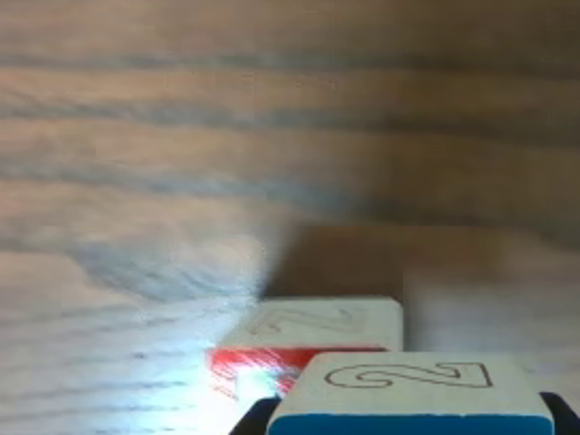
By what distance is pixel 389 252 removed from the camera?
13.6 centimetres

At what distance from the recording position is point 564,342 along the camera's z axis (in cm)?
13.1

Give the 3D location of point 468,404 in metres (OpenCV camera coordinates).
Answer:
(0.019, 0.020, 0.072)

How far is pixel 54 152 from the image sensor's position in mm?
147

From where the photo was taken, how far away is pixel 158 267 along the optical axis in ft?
0.477

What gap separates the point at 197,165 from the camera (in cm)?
14.1

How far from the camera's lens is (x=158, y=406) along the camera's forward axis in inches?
5.87

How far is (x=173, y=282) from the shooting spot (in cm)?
14.5

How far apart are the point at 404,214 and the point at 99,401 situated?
0.244ft

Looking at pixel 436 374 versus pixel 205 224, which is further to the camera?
pixel 205 224

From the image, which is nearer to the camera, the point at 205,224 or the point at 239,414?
the point at 239,414

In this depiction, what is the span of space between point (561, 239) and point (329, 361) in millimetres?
61

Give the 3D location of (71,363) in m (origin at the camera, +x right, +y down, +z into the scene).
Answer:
(-0.044, 0.030, 0.152)

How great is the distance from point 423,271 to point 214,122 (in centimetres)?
5.1

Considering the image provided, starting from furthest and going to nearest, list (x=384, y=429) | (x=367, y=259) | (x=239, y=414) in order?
(x=367, y=259) > (x=239, y=414) > (x=384, y=429)

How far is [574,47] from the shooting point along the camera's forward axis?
124mm

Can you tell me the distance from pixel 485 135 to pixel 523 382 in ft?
0.201

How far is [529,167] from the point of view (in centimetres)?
12.9

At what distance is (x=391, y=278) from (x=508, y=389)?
0.196 ft

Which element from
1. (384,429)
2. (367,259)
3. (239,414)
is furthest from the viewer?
(367,259)

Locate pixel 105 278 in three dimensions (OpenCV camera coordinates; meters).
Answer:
(-0.036, 0.012, 0.148)

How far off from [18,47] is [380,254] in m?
0.083

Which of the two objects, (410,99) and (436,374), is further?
(410,99)
